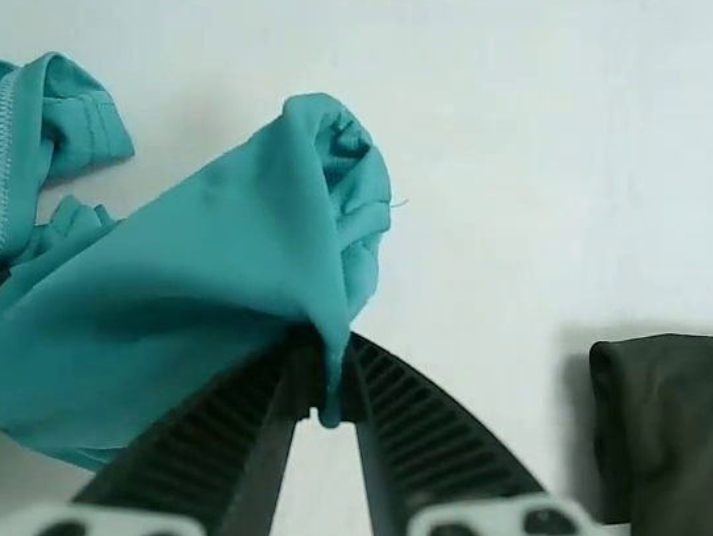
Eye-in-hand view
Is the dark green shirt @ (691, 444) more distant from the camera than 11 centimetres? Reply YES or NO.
YES.
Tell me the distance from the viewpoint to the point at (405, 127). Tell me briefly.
It's roughly 28.2 centimetres from the lens.
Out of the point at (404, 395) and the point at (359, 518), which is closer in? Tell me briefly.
The point at (404, 395) is closest.
